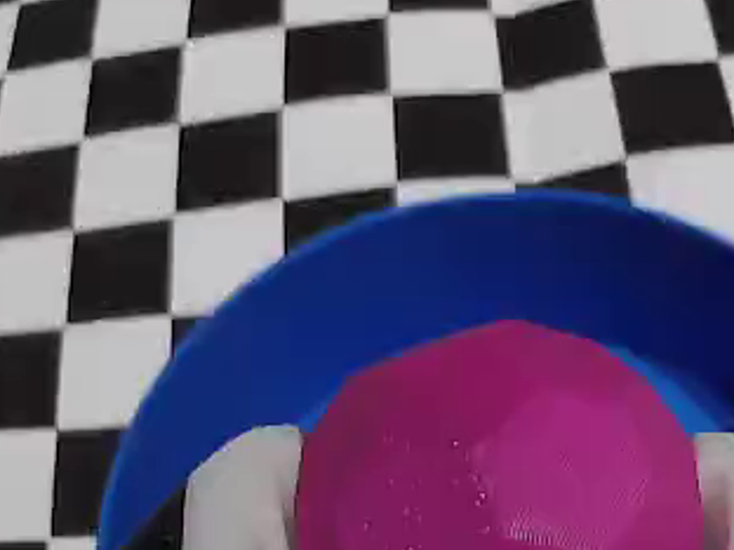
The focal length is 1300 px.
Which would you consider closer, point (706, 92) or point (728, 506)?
point (728, 506)

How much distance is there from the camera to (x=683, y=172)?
0.709 feet

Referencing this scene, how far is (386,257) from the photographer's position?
0.587 ft

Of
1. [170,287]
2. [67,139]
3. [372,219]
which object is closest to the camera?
[372,219]

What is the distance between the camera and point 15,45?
0.260m

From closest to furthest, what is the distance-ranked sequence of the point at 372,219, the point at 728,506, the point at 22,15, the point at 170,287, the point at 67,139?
the point at 728,506 → the point at 372,219 → the point at 170,287 → the point at 67,139 → the point at 22,15

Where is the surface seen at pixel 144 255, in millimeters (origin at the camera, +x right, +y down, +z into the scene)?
(-40, -3, 226)

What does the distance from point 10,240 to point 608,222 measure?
0.118 meters

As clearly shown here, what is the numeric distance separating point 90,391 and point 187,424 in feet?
0.158

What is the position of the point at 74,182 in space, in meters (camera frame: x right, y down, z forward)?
(-0.056, -0.017, 0.238)

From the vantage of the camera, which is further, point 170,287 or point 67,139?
point 67,139

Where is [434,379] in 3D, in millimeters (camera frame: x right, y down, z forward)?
(6, 9, 109)

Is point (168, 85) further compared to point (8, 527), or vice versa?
point (168, 85)

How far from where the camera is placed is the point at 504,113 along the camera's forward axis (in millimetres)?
232

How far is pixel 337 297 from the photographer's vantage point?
0.598ft

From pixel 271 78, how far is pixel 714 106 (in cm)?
8.3

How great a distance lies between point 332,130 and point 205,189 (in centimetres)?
2.6

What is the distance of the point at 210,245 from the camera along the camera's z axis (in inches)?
8.87

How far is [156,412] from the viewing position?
0.532ft

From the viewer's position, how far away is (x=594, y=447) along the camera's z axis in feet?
0.336

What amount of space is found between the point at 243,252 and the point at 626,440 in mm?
128

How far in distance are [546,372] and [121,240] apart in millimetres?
136

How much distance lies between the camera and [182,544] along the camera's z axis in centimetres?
10.4
